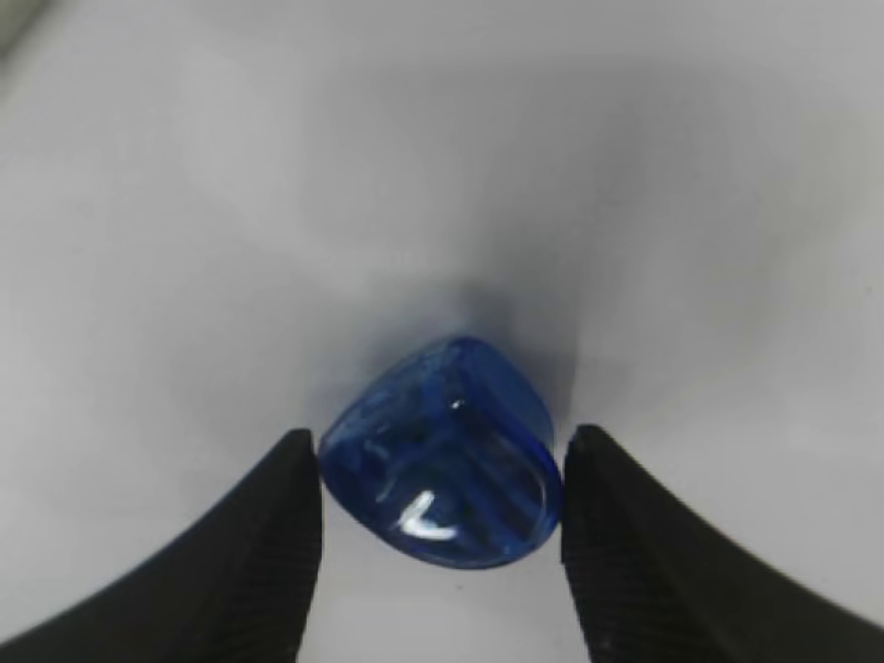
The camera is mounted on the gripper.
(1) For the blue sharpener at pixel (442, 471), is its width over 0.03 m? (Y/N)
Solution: Y
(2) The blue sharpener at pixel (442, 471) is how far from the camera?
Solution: about 116 mm
